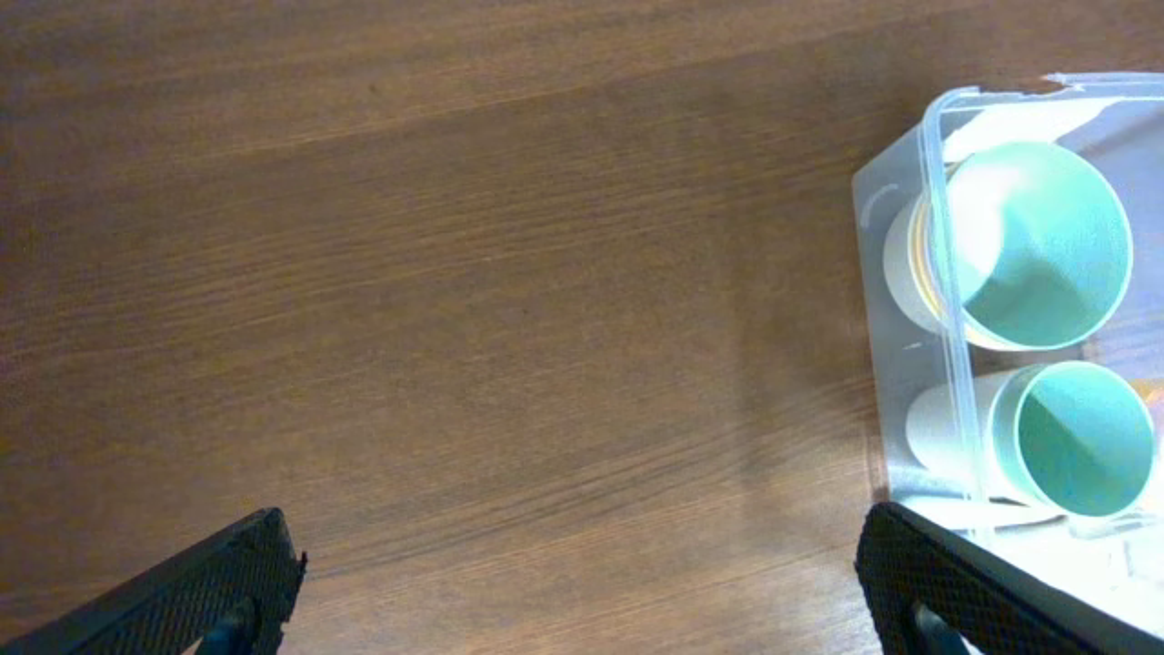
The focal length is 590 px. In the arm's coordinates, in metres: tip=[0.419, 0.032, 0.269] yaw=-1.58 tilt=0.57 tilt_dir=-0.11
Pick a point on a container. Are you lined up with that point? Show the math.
Container: pixel (1097, 117)
Going straight down, the gripper lands at: (553, 431)
Error right in the picture ≈ 0.308 m
Error up in the picture ≈ 0.185 m
Picture right, in the arm's axes = (cos(yaw), sin(yaw)) = (cos(-1.58), sin(-1.58)) = (-0.009, -1.000)
Picture up, in the arm's axes = (-sin(yaw), cos(yaw)) = (1.000, -0.009)
Move = error right × picture right + error up × picture up = 0.308 × (-0.009, -1.000) + 0.185 × (1.000, -0.009) = (0.182, -0.310) m
Target = tip + move = (0.419, 0.032) + (0.182, -0.310) = (0.601, -0.278) m
Distance to move = √(0.182² + (-0.310)²) = 0.359 m
Lined up (within 0.02 m)? 0.359 ≥ 0.02, so no
